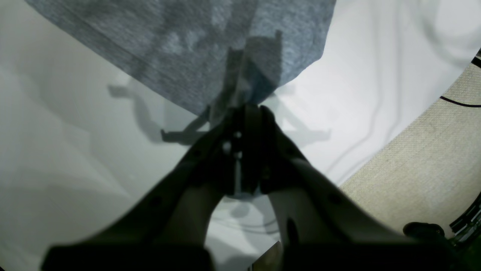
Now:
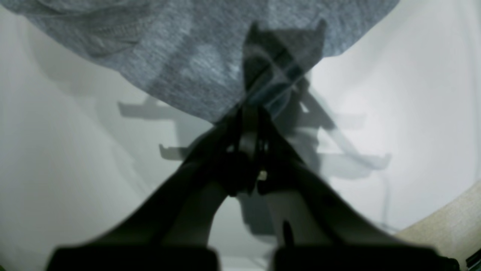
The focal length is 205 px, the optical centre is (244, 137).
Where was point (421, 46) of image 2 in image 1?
[356, 38]
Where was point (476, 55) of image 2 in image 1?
[389, 42]
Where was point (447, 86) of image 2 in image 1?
[376, 62]
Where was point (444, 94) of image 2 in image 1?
[375, 68]
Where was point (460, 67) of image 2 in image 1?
[382, 50]
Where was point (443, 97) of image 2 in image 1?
[375, 70]
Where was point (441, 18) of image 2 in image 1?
[365, 21]
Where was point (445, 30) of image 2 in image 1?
[369, 28]
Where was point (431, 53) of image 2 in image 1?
[363, 42]
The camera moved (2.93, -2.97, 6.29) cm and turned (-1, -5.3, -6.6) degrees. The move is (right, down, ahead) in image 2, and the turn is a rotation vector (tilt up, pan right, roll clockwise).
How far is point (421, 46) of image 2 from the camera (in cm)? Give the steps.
Same point in image 1: (356, 38)
Lens distortion: small
Corrected for the turn = (356, 38) rotated by (1, 5.3, 6.6) degrees = (395, 43)
Shift in x = 395 - 421 = -26 px
Pixels from centre = 395 - 244 = 151 px
Depth = (focal length * move right - pixels from centre * move ahead) / shift = (205 * 2.93 - 151 * 6.29) / (-26) = (600.65 - 949.79) / (-26) = -349.14 / (-26) = 13.4 cm
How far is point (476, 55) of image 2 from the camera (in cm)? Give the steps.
Same point in image 1: (389, 42)
Lens distortion: too large to triangulate
Estimated depth ≈ 12.6 cm
